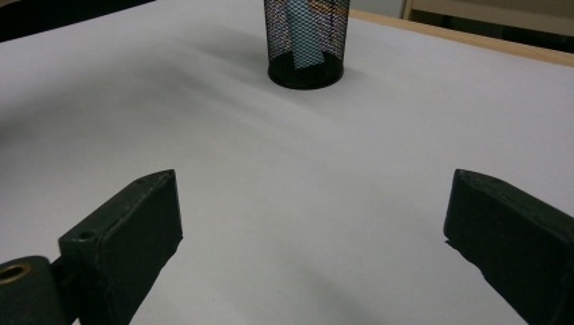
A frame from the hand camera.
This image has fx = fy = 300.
Prompt: 10 cm — is the blue handle at (x=302, y=35) closer than that to the camera?
(a) No
(b) Yes
Response: (a)

Prompt: depth check: pixel (x=366, y=72) beyond the cup at (x=271, y=33)?
(a) Yes
(b) No
Response: (a)

Prompt: Pixel (x=217, y=283) — depth?
(a) 64.4 cm
(b) 15.8 cm
(c) 7.8 cm
(d) 31.9 cm
Response: (b)

Prompt: From the camera's point of view, which is nearer: pixel (x=341, y=176) or pixel (x=498, y=255)?
(a) pixel (x=498, y=255)
(b) pixel (x=341, y=176)
Response: (a)

Prompt: Distance of pixel (x=249, y=150) from the lens?
(a) 23.4 cm
(b) 16.0 cm
Response: (a)

Prompt: Checking: how far is the blue handle at (x=302, y=35) from the cup at (x=271, y=33)?
(a) 3.4 cm
(b) 1.6 cm
(c) 0.4 cm
(d) 0.8 cm
Response: (a)

Prompt: I want to know how far pixel (x=228, y=152) is from the camera.
(a) 23.4 cm
(b) 11.1 cm
Response: (a)

